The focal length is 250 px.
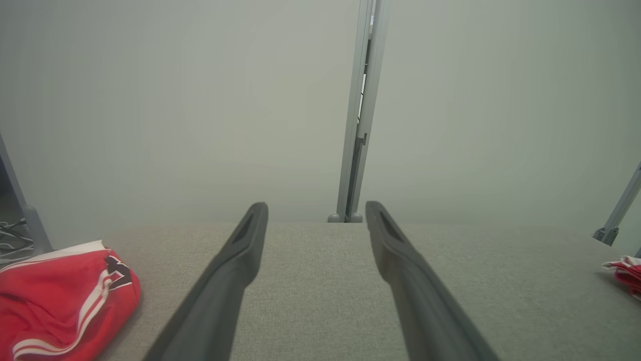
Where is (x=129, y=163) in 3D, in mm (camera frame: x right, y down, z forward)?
(-541, -79, 688)

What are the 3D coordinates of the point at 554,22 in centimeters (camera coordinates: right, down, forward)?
(61.6, -44.4, 60.6)

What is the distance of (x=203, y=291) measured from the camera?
6.4cm

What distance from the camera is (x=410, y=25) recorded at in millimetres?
603

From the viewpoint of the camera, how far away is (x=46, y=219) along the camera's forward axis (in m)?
0.74

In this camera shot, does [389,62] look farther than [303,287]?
Yes

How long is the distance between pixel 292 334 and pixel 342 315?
0.197ft

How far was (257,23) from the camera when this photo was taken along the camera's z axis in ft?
1.88

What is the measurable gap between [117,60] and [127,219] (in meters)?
0.46

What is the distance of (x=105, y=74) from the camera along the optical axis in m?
0.59

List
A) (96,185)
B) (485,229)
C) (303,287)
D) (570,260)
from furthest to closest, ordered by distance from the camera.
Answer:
(96,185), (485,229), (570,260), (303,287)

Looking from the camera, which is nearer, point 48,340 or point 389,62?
point 48,340

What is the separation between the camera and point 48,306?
21.4 cm

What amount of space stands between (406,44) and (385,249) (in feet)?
2.29

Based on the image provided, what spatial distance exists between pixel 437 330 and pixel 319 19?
0.69 meters

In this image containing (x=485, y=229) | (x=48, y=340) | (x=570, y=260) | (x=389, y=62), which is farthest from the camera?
(x=389, y=62)

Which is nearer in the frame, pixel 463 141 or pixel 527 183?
pixel 463 141

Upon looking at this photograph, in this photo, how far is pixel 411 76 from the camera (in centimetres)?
65.2

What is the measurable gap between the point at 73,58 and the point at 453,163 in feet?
3.48

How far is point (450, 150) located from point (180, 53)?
0.78 metres

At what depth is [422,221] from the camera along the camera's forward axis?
0.84 meters

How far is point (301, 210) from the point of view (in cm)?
78.6

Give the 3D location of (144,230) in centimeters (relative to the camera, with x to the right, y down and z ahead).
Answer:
(-32.4, 7.3, 44.8)
